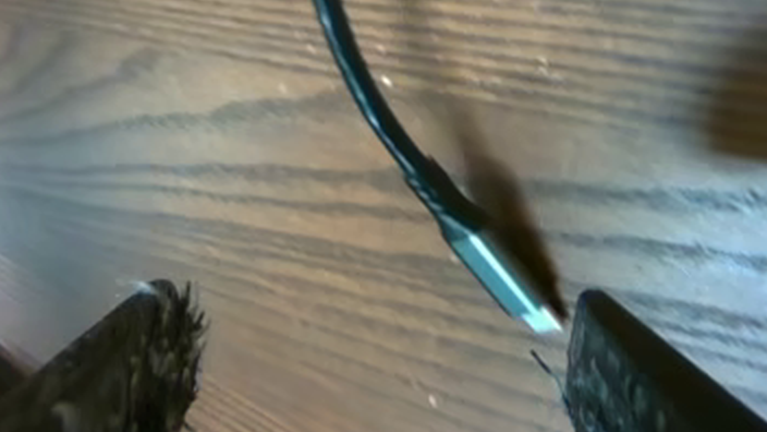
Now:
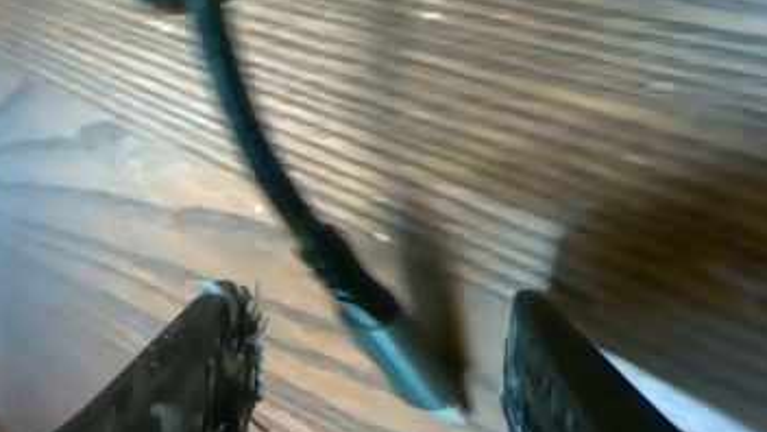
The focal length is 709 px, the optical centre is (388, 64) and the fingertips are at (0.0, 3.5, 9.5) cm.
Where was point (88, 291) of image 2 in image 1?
[137, 216]
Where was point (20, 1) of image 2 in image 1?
out of view
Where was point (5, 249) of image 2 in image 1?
[54, 202]
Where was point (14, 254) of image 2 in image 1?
[63, 204]
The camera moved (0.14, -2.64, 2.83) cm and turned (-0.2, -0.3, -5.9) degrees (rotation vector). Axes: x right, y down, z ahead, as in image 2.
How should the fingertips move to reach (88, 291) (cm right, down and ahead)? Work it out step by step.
In image 1: (137, 216)
Lens distortion: small
Without the rotation = (137, 216) rotated by (0.2, 0.3, 5.9) degrees = (127, 187)
Shift in y = 187 - 291 = -104 px
Pixels from centre = 187 - 64 = 123 px
Depth = (focal length × move down - pixels from centre × move ahead) / shift = (709 × (-2.64) - 123 × 2.83) / (-104) = (-1871.76 - 348.09) / (-104) = -2219.85 / (-104) = 21.3 cm
Right of the camera = (x - centre x) × depth / focal length = (88 - 388) × 21.3 / 709 = -9.0 cm
Down from the camera = (y - centre y) × depth / focal length = (291 - 64) × 21.3 / 709 = 6.8 cm
Offset = (right, down, depth) - fingertips = (-9.0, 6.8, 21.3) - (0.0, 3.5, 9.5) = (-9.0, 3.3, 11.8) cm
If I closed now, would that point be between the fingertips? no
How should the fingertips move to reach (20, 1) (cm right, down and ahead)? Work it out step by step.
In image 1: out of view, so can't triangulate
Depth by eye ≈ 18.9 cm
Right of the camera = (x - centre x) × depth / focal length = (20 - 388) × 18.9 / 709 = -9.8 cm
Down from the camera = (y - centre y) × depth / focal length = (1 - 64) × 18.9 / 709 = -1.7 cm
Offset = (right, down, depth) - fingertips = (-9.8, -1.7, 18.9) - (0.0, 3.5, 9.5) = (-9.8, -5.2, 9.4) cm
If I closed now, would that point be between the fingertips? no
